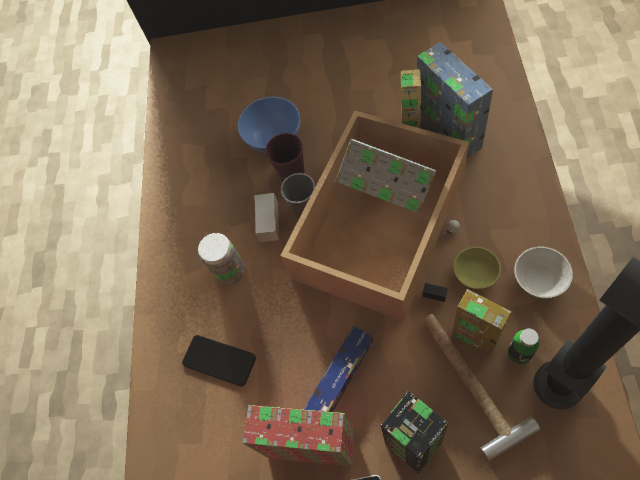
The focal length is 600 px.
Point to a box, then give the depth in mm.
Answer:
(299, 435), 967 mm

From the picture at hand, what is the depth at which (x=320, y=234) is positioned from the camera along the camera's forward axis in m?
1.345

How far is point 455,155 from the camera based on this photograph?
51.32 inches

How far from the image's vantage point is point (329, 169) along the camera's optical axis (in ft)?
4.194

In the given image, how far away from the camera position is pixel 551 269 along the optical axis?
1.234 meters

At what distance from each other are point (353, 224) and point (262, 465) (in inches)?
21.11

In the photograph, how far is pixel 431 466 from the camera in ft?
3.627

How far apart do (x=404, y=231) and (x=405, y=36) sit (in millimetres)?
572

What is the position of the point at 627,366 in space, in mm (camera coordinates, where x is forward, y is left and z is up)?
(1928, -982, -404)

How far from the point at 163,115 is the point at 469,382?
1.001 metres

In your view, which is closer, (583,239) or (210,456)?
(210,456)

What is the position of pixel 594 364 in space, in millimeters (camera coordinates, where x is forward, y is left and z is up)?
(908, -413, -187)

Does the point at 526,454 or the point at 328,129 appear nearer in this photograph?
the point at 526,454

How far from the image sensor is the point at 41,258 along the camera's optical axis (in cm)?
240.1

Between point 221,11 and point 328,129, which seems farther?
point 221,11

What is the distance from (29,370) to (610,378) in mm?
1933

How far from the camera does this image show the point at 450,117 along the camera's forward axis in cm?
130.0

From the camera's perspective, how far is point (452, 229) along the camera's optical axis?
1288mm
